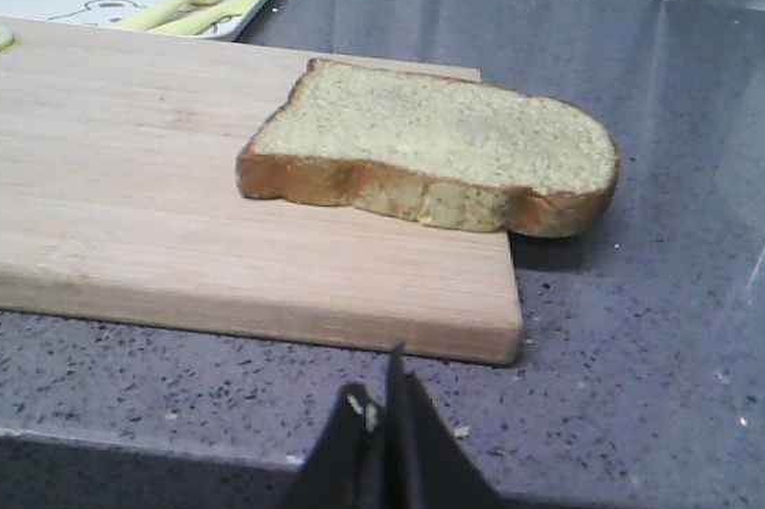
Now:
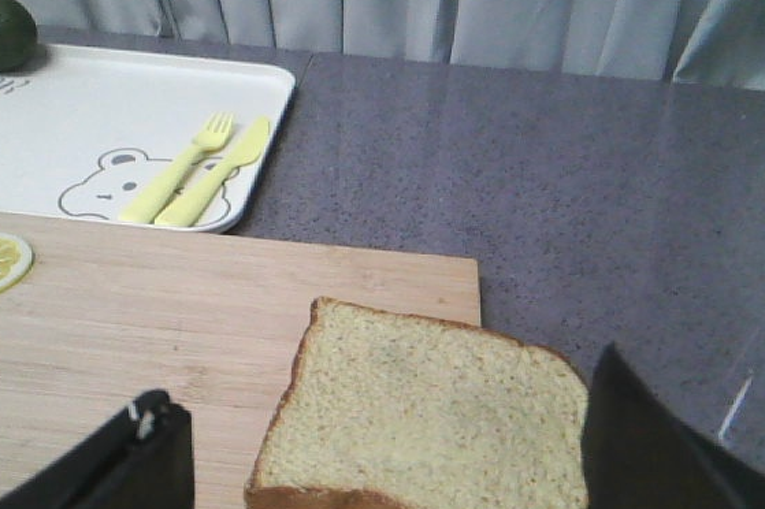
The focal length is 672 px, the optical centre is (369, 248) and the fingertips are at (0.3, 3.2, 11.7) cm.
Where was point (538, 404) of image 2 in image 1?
[550, 128]
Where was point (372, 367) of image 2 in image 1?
[374, 98]
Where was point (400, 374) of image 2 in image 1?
[403, 103]
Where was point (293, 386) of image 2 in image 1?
[290, 103]
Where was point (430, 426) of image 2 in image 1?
[436, 131]
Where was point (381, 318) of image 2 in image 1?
[382, 73]
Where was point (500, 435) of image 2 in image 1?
[511, 141]
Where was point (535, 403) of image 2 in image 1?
[547, 127]
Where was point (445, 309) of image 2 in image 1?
[448, 75]
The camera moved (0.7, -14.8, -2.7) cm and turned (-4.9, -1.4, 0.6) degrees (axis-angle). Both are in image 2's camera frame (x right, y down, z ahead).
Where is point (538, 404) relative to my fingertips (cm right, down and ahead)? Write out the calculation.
In image 1: (550, 128)
Lens distortion: small
With the camera's turn undone = (550, 128) rotated by (4.9, 1.4, -0.6) degrees = (570, 65)
Shift in y = 65 − 404 = -339 px
Pixels from centre = 65 − 248 = -183 px
Depth = (focal length × move down − pixels from centre × move ahead) ÷ shift = (672 × (-14.8) − (-183) × (-2.7)) ÷ (-339) = (-9945.6 − 494.1) ÷ (-339) = -10439.7 ÷ (-339) = 30.8 cm
Right of the camera = (x − centre x) × depth ÷ focal length = (538 − 369) × 30.8 ÷ 672 = 7.7 cm
Down from the camera = (y − centre y) × depth ÷ focal length = (404 − 248) × 30.8 ÷ 672 = 7.2 cm
From the fingertips = (right, down, depth) − fingertips = (7.7, 7.2, 30.8) − (0.3, 3.2, 11.7) = (7.4, 4.0, 19.1) cm
Between the fingers? no
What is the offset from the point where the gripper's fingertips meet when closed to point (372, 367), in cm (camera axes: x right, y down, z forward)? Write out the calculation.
In image 1: (374, 98)
Lens distortion: small
With the camera's turn undone = (374, 98) rotated by (4.9, 1.4, -0.6) degrees = (389, 36)
Shift in y = 36 − 367 = -331 px
Pixels from centre = 36 − 248 = -212 px
Depth = (focal length × move down − pixels from centre × move ahead) ÷ shift = (672 × (-14.8) − (-212) × (-2.7)) ÷ (-331) = (-9945.6 − 572.4) ÷ (-331) = -10518 ÷ (-331) = 31.8 cm
Right of the camera = (x − centre x) × depth ÷ focal length = (372 − 369) × 31.8 ÷ 672 = 0.1 cm
Down from the camera = (y − centre y) × depth ÷ focal length = (367 − 248) × 31.8 ÷ 672 = 5.6 cm
From the fingertips = (right, down, depth) − fingertips = (0.1, 5.6, 31.8) − (0.3, 3.2, 11.7) = (-0.2, 2.4, 20.1) cm
Between the fingers? no
